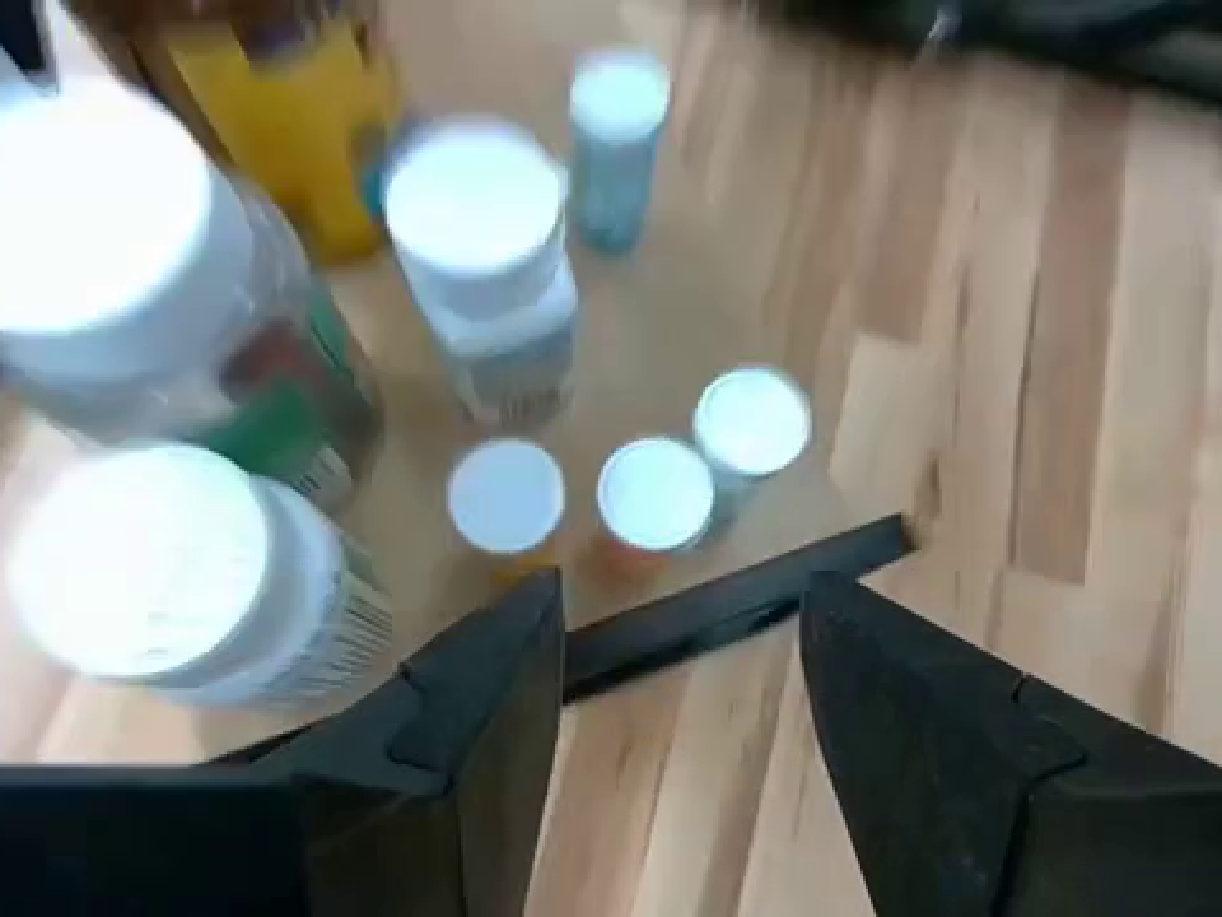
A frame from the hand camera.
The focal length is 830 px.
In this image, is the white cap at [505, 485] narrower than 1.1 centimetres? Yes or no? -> no
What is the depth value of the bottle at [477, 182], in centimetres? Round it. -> 17
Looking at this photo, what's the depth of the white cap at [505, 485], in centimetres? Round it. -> 18
